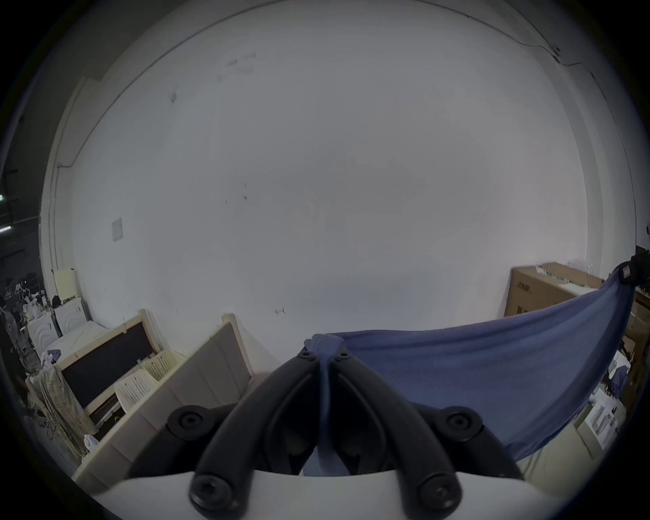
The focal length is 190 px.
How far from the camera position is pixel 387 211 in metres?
0.726

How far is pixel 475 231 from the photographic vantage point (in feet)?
2.293

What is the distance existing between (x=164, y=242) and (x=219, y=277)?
1.490 feet

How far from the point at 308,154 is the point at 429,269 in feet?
2.317

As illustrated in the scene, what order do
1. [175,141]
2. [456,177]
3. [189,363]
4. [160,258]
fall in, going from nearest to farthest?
[189,363], [456,177], [175,141], [160,258]

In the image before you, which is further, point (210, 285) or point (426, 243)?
point (210, 285)

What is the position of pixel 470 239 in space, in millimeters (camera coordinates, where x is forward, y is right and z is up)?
(709, 654, 98)

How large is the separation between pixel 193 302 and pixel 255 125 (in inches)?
38.69

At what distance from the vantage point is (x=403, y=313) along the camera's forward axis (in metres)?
0.806

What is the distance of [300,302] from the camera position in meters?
0.841

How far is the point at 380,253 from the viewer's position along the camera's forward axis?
0.763m

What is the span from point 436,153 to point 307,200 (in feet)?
1.959

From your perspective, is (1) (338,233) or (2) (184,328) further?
(2) (184,328)

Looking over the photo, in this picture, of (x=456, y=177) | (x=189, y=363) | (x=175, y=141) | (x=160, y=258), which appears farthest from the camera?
(x=160, y=258)

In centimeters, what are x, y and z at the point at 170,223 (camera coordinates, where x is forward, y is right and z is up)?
(83.3, -86.4, 21.0)

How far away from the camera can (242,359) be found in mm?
867

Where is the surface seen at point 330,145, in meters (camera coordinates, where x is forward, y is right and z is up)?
(0.693, 0.019, 0.472)

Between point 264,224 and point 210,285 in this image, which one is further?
point 210,285

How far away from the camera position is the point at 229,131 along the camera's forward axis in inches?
28.06

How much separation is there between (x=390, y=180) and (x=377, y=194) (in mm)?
81

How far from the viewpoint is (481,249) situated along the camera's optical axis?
71.1 centimetres

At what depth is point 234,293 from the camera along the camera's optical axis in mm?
867

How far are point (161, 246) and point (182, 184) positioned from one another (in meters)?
0.390
